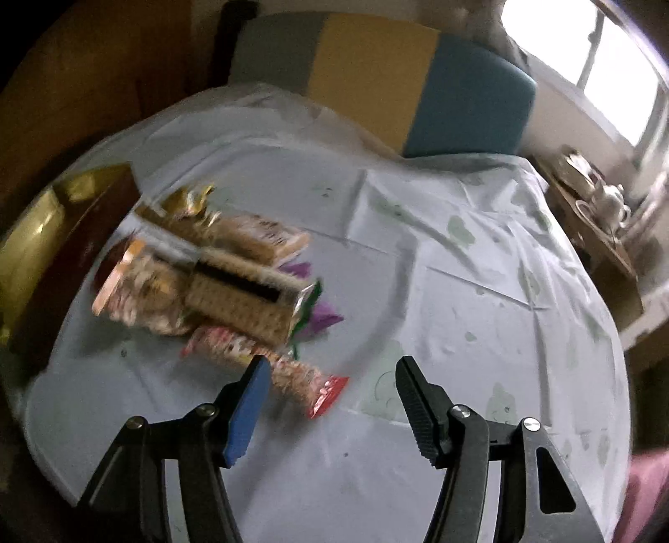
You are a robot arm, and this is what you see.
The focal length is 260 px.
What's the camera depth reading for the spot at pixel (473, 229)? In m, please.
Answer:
Approximately 0.323 metres.
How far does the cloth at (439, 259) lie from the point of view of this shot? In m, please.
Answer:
Maybe 0.278 metres.
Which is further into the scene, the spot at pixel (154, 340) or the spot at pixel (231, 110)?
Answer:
The more distant is the spot at pixel (231, 110).
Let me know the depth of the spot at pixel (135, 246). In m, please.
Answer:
Close to 0.178 metres.
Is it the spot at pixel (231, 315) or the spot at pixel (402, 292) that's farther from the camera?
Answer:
I'd go with the spot at pixel (402, 292).
